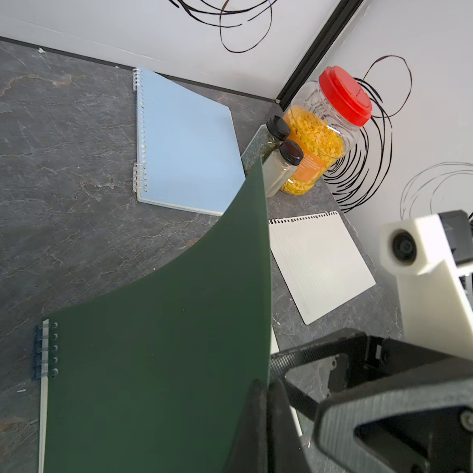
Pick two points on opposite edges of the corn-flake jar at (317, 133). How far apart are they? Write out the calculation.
Physical size ≈ 13.2 cm
Endpoints: (287, 108), (343, 155)
Size in the image = √((343 - 287)² + (155 - 108)²) = 73 px
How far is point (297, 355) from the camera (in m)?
0.163
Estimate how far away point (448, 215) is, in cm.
15.9
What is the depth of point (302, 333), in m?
0.415
